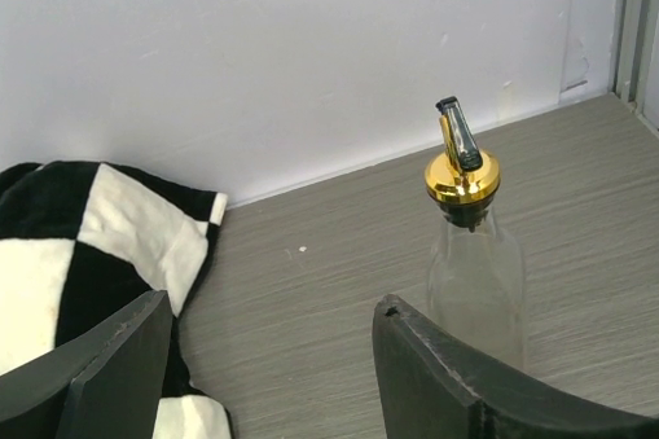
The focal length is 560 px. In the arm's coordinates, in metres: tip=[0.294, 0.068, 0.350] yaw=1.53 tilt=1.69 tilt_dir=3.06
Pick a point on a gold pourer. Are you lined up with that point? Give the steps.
Gold pourer: at (461, 172)
Spot straight below the gripper: below the image
Offset right in the image ~ 0.069 m
Offset up in the image ~ 0.114 m
Image right, in the arm's axes = (cos(yaw), sin(yaw)) = (cos(1.53), sin(1.53)) = (0.041, 0.999)
Image up, in the arm's axes = (-sin(yaw), cos(yaw)) = (-0.999, 0.041)
Move = offset right * image right + offset up * image up = 0.069 * (0.041, 0.999) + 0.114 * (-0.999, 0.041) = (-0.111, 0.074) m
New position = tip + move = (0.294, 0.068) + (-0.111, 0.074) = (0.183, 0.142) m
Length of the move = sqrt((-0.111)**2 + 0.074**2) = 0.133 m
Lined up (within 0.02 m)? 0.133 >= 0.02, so no
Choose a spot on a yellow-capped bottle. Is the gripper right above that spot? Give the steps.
Yellow-capped bottle: at (477, 260)
Spot straight below the gripper: below the image
Offset right in the image ~ 0.070 m
Offset up in the image ~ 0.110 m
Image right, in the arm's axes = (cos(yaw), sin(yaw)) = (cos(1.53), sin(1.53)) = (0.041, 0.999)
Image up, in the arm's axes = (-sin(yaw), cos(yaw)) = (-0.999, 0.041)
Move = offset right * image right + offset up * image up = 0.070 * (0.041, 0.999) + 0.110 * (-0.999, 0.041) = (-0.107, 0.074) m
New position = tip + move = (0.294, 0.068) + (-0.107, 0.074) = (0.187, 0.142) m
Length of the move = sqrt((-0.107)**2 + 0.074**2) = 0.130 m
Lined up (within 0.02 m)? 0.130 >= 0.02, so no
